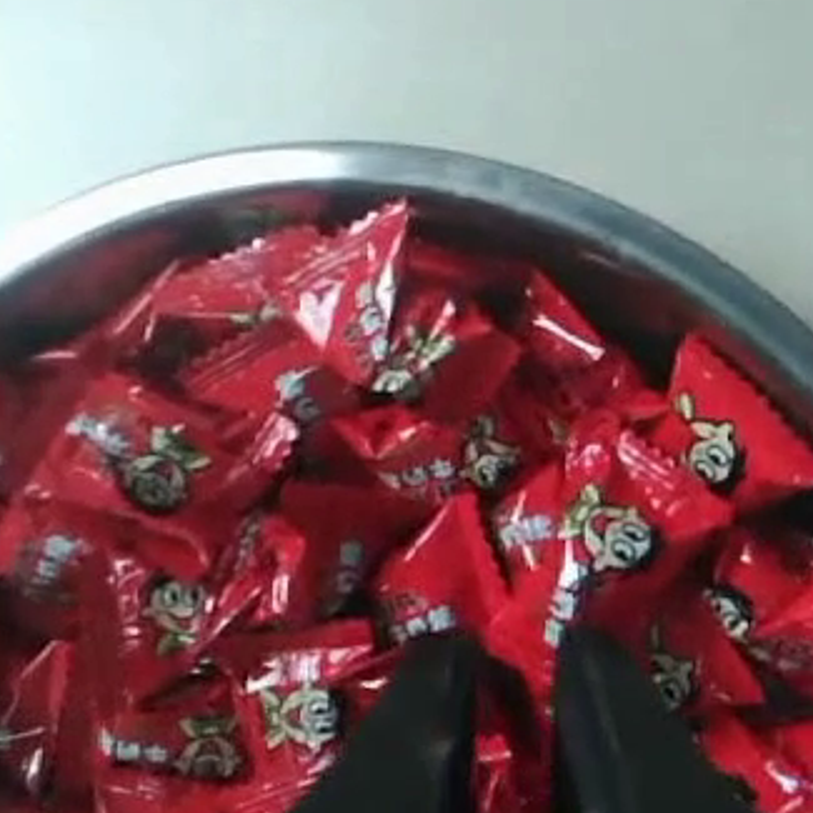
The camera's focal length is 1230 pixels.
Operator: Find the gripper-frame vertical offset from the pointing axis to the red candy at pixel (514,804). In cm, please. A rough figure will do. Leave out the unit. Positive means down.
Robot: 6
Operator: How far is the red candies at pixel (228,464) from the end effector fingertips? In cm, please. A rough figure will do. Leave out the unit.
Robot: 10
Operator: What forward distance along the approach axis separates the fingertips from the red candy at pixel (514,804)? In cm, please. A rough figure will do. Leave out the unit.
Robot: 7
